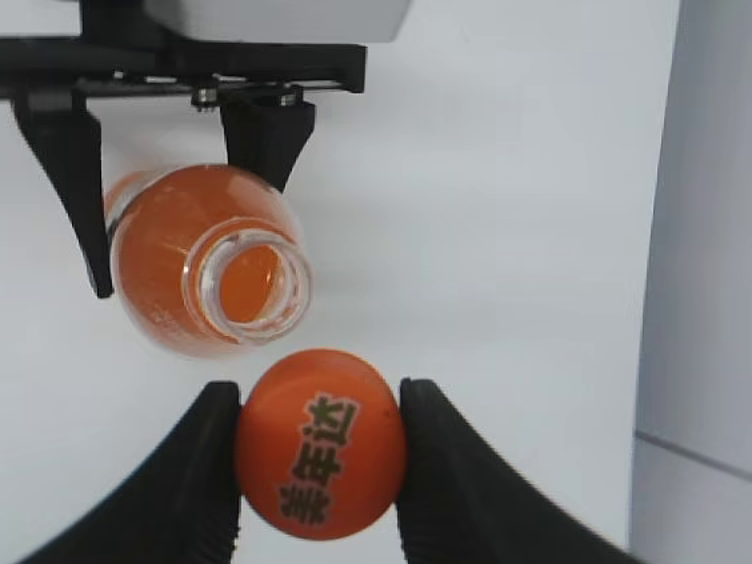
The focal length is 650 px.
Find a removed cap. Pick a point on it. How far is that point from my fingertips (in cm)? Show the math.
Where the fingertips would meet: pixel (322, 433), depth ≈ 12.1 cm
Removed cap: pixel (319, 442), depth ≈ 10.2 cm
Forward = object depth - fingertip depth = 10.2 - 12.1 = -1.9 cm
Right of the fingertips ≈ 0.0 cm
Down from the fingertips ≈ -0.3 cm
Distance = √(forward² + right² + down²) = √((-1.9)² + 0.0² + (-0.3)²) = 1.9 cm
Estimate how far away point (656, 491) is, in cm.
54.3
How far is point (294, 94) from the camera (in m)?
0.251
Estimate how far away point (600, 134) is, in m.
0.459
